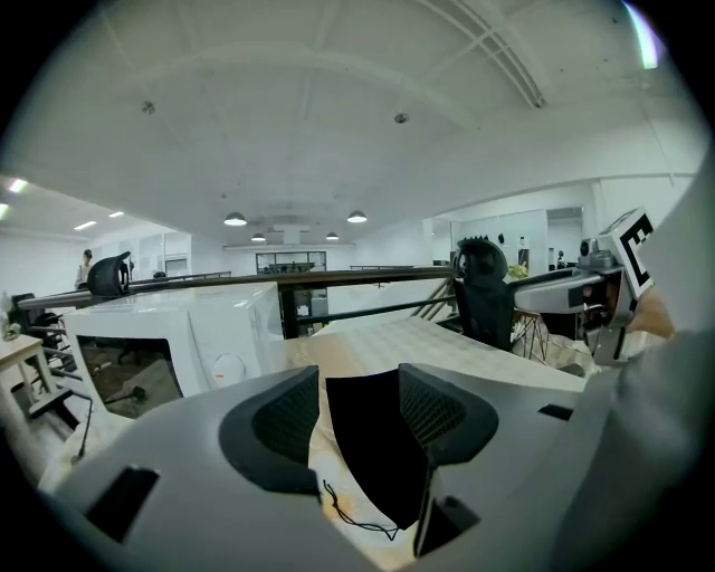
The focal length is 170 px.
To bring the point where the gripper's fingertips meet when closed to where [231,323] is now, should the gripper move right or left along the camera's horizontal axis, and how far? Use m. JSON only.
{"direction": "left", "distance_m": 0.158}

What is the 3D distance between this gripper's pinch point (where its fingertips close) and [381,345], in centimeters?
51.3

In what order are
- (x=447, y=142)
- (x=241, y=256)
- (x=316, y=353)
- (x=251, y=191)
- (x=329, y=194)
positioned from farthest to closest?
(x=241, y=256), (x=329, y=194), (x=251, y=191), (x=447, y=142), (x=316, y=353)

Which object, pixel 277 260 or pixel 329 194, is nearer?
pixel 329 194

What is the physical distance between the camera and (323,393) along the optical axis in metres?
0.347

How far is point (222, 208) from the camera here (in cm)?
380.7

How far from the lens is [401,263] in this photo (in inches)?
194.80

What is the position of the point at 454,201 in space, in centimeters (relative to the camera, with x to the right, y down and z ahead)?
(182.5, -159.2, 279.2)

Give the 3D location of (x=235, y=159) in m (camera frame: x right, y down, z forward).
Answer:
(-2.388, -2.424, 2.358)

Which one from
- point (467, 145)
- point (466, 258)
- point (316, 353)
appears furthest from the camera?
point (467, 145)

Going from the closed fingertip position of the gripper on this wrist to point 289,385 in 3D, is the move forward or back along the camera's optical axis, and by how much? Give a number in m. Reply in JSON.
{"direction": "back", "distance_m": 0.045}

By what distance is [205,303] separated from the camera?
161mm

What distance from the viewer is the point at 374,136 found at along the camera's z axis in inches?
98.91

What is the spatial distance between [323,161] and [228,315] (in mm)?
3999

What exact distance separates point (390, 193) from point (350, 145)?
1905mm

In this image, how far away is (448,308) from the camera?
2.899 m

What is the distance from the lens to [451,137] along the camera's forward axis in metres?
2.412

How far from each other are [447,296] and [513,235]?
13.221ft

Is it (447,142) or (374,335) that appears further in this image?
(447,142)

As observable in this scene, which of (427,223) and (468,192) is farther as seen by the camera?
(427,223)

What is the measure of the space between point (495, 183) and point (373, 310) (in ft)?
9.668

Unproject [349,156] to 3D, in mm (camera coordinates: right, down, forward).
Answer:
(-206, -2682, 3040)

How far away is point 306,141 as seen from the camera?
2.460m

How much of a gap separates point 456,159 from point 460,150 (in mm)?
194

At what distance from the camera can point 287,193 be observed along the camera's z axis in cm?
408.2

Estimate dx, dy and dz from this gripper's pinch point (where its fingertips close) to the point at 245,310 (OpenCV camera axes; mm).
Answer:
(-142, -23, 66)

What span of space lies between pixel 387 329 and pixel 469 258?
1.534 feet
